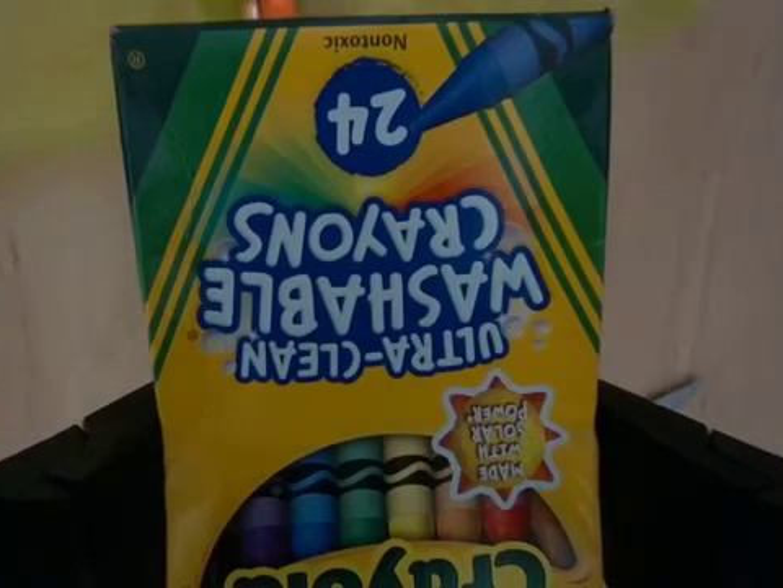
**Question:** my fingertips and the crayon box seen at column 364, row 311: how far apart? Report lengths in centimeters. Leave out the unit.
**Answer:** 3.0

